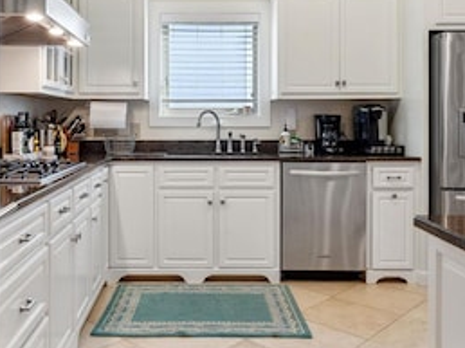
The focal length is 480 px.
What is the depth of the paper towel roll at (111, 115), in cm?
380.5
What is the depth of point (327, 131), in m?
3.947
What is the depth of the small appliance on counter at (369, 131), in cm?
386.9
